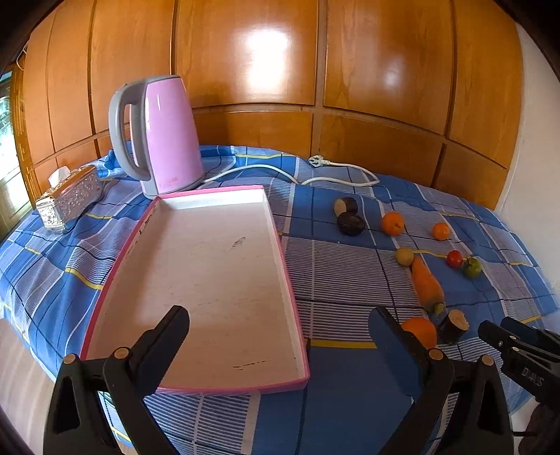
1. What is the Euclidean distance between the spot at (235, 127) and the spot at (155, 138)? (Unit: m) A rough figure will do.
0.25 m.
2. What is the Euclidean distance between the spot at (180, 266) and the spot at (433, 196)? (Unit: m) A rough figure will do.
0.60 m.
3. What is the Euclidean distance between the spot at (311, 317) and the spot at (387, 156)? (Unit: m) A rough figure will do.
0.51 m.
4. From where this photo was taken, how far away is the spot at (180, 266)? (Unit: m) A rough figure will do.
0.23 m.
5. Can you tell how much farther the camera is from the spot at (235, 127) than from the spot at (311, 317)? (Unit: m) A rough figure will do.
0.30 m.
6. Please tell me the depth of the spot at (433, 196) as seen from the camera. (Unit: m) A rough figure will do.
0.46 m.
